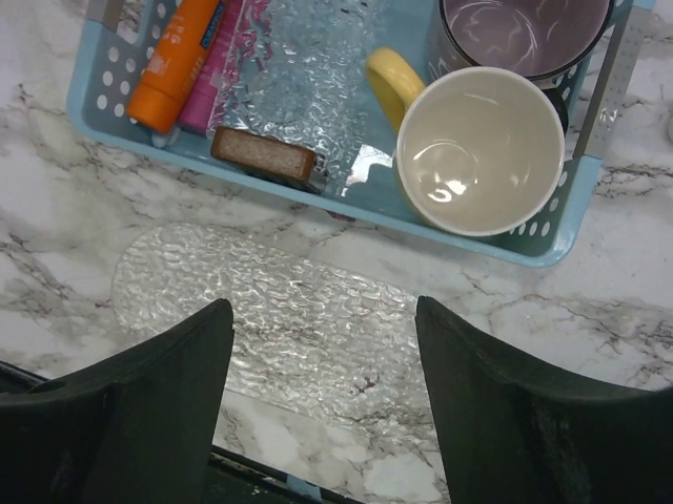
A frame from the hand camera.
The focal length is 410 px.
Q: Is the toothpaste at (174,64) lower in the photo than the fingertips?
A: No.
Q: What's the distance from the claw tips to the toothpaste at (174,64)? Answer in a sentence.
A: The gap from the gripper tips to the toothpaste at (174,64) is around 20.2 cm.
